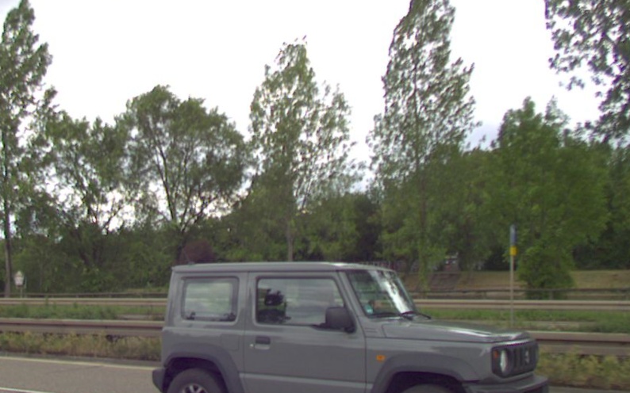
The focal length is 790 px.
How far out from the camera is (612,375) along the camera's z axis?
11009 millimetres

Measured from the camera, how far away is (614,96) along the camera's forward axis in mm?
35426

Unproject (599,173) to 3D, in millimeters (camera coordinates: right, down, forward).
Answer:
(11958, -804, 37732)

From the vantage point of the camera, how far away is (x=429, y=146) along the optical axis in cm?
3670

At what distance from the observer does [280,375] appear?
7.24 m

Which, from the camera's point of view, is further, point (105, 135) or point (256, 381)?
point (105, 135)

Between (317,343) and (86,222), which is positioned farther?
(86,222)

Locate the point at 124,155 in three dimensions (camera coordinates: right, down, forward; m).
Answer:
(-11.55, -2.53, 47.42)

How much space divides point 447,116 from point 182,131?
13933mm

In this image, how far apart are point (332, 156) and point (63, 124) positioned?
55.5ft

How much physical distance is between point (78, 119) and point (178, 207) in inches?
434

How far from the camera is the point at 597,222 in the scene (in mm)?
36647

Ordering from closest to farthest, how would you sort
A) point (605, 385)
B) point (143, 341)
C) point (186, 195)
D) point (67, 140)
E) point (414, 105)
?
point (143, 341) → point (605, 385) → point (414, 105) → point (186, 195) → point (67, 140)

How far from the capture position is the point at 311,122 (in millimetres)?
41604

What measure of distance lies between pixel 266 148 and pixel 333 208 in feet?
17.8

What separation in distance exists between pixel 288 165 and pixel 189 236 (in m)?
6.91

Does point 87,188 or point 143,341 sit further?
point 87,188

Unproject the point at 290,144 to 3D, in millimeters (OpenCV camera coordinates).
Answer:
(-1319, -2480, 40326)

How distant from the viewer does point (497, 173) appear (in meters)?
36.4

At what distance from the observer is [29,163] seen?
46886 mm

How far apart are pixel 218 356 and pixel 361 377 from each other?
139cm

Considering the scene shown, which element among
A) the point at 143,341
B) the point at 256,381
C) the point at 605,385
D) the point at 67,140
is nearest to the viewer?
the point at 256,381

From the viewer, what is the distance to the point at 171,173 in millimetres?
41828
